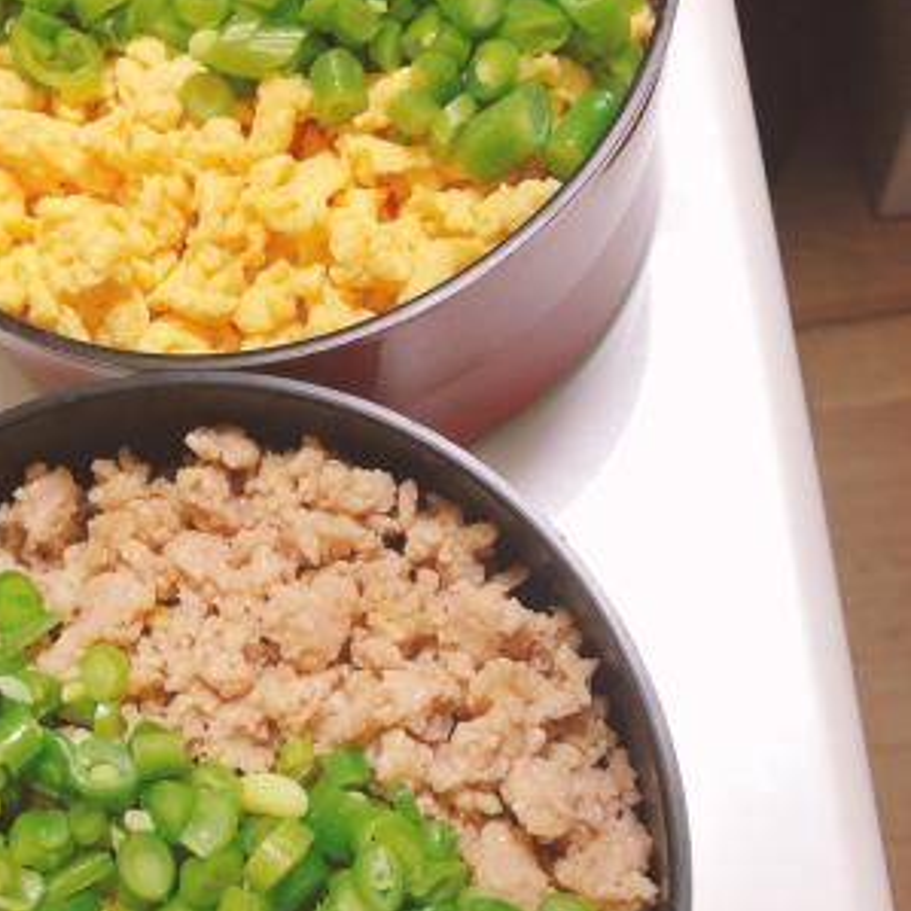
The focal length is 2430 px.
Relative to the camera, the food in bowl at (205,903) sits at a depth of 31 cm.
